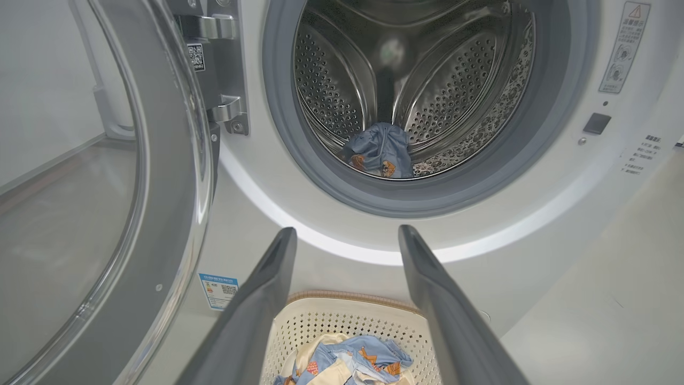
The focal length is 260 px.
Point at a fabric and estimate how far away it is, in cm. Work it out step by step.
Pixel: (374, 151)
Edge pixels: (340, 150), (407, 150)
Size in pixels = 407 - 340 = 67 px
Actual size ≈ 11.0 cm
Distance = focal length * actual size / size in pixels = 260 * 11.0 / 67 = 42.7 cm
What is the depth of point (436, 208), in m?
0.34
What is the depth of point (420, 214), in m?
0.35
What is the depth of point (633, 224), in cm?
100.3
